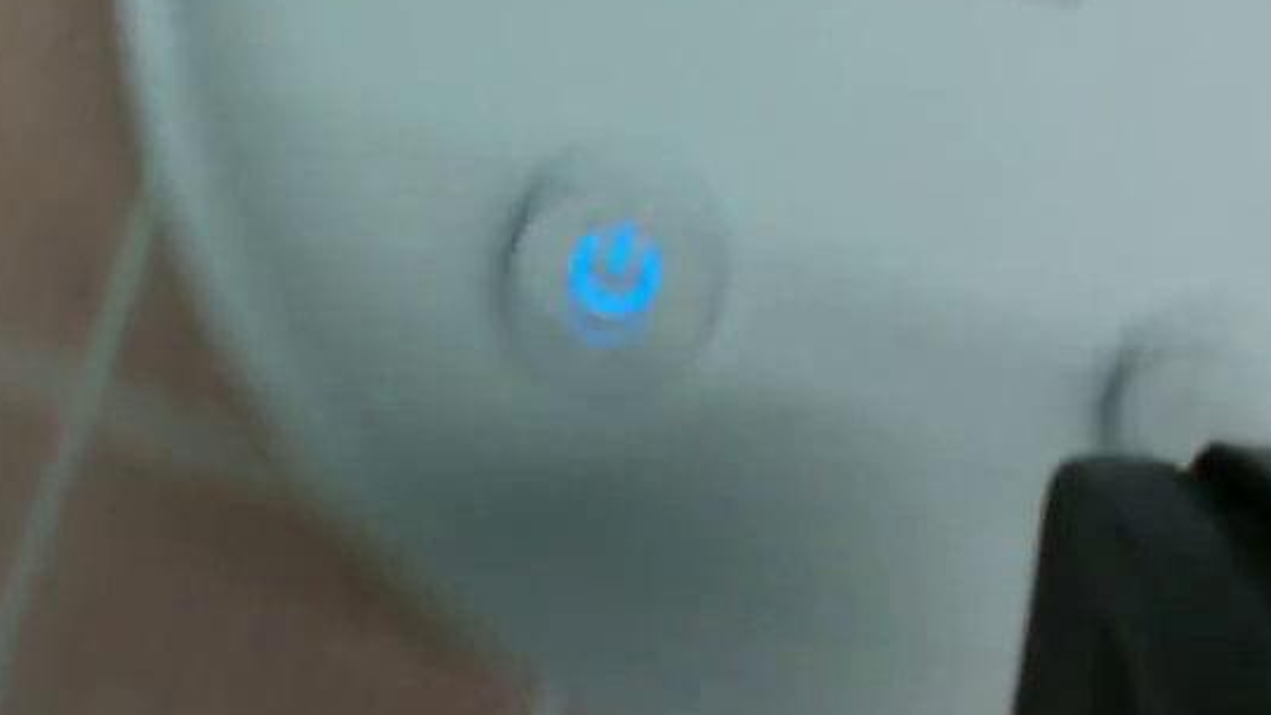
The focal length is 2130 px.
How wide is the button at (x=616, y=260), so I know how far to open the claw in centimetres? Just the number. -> 1.5
